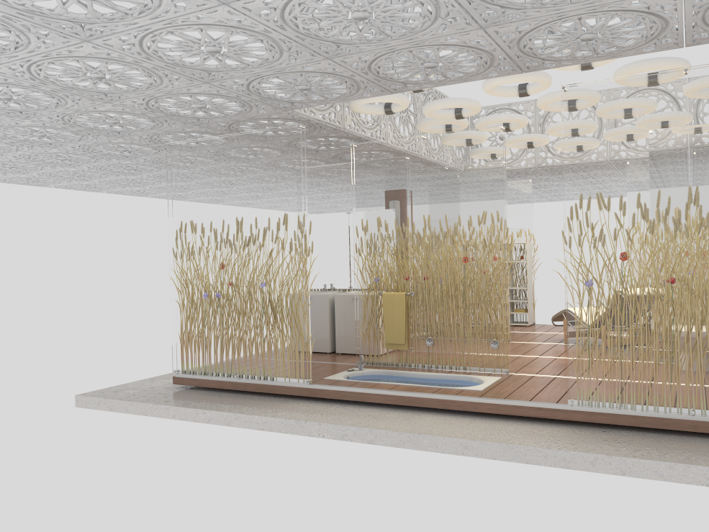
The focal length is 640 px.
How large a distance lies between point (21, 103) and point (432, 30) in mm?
4005

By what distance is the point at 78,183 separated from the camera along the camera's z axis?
11.8 m

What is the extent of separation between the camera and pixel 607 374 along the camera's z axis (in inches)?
199

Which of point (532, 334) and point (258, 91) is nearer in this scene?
point (258, 91)

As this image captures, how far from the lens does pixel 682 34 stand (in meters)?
4.58

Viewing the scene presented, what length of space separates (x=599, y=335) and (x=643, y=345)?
1.06 ft

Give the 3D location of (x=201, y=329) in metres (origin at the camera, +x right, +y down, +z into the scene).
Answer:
(-1.69, 0.70, 7.01)

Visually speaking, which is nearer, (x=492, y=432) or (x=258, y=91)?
(x=492, y=432)

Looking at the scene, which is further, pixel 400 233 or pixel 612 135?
pixel 400 233

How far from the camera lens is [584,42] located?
4726mm

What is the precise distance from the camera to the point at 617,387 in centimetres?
503

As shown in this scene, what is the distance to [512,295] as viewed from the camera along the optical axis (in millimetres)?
11598

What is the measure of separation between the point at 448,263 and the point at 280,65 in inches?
116

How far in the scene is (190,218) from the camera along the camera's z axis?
7052 millimetres

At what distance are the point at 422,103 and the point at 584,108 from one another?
16.7ft

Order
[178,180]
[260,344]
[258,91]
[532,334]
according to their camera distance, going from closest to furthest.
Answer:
[258,91]
[260,344]
[178,180]
[532,334]

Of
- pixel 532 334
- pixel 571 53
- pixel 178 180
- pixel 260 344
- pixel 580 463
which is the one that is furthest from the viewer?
pixel 532 334

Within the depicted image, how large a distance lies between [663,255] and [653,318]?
490 millimetres

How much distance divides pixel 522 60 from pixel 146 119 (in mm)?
4010

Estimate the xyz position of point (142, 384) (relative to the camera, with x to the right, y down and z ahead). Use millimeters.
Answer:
(-2495, 1400, 7513)

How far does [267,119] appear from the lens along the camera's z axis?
22.7 ft

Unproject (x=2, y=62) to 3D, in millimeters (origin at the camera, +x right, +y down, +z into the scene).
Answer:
(-2658, -1533, 4817)

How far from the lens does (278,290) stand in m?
6.52
